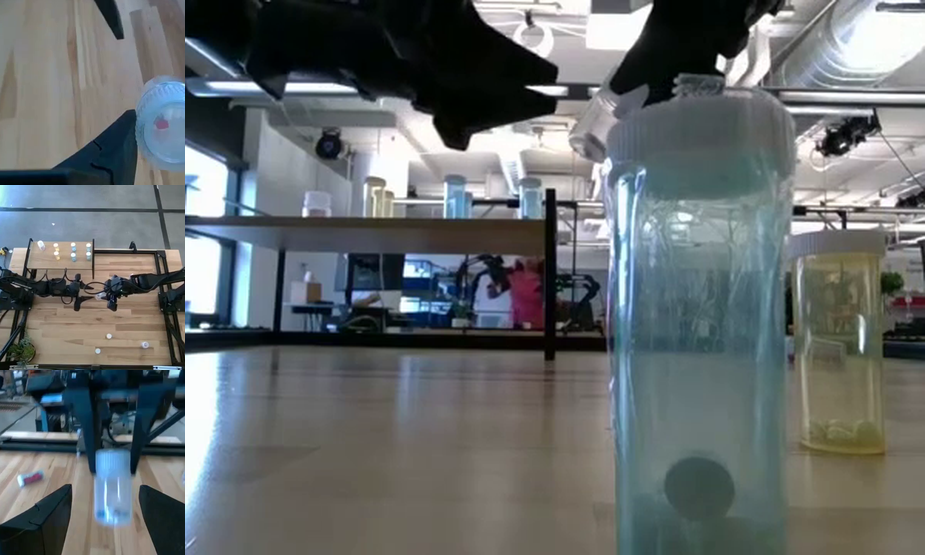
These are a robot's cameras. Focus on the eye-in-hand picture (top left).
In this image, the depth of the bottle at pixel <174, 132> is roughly 8.6 cm.
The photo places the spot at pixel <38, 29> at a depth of 41.4 cm.
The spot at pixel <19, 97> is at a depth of 37.7 cm.
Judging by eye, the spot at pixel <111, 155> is 6.7 cm from the camera.
